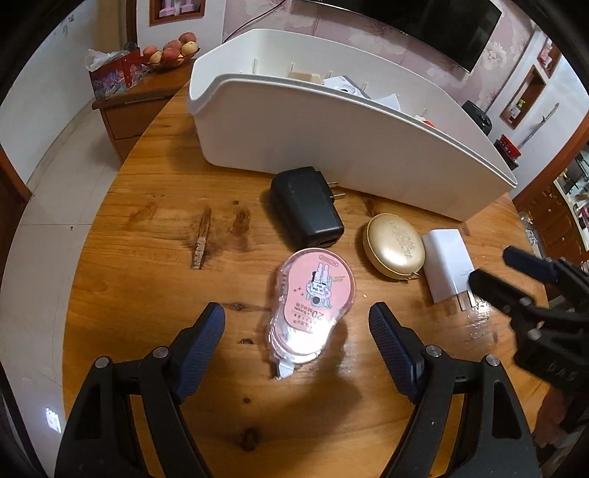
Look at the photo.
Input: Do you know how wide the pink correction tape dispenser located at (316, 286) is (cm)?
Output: 3.5 centimetres
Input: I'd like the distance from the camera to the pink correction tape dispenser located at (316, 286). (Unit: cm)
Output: 12.3 centimetres
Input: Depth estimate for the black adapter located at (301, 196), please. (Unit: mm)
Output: 142 millimetres
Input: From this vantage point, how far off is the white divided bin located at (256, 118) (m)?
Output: 0.124 metres
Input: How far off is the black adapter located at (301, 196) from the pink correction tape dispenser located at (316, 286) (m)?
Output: 0.058 metres
